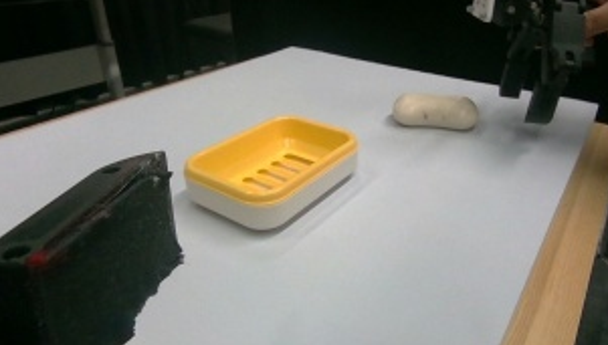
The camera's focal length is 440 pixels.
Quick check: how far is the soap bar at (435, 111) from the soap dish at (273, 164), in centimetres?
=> Roughly 19.1 centimeters.
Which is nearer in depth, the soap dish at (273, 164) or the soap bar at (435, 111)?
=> It's the soap dish.
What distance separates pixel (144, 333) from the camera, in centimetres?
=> The camera is 25.1 centimeters from pixel (144, 333).
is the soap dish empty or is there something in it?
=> it's empty
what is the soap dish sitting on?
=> the soap dish is on the white surface of the table.
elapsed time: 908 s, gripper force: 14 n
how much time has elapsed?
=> 908 s
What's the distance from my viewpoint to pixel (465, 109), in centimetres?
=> About 45.6 centimeters.
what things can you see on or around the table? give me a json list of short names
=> ["yellow and white soap dish", "off-white soap bar", "black robot gripper", "white table surface with wooden edge"]
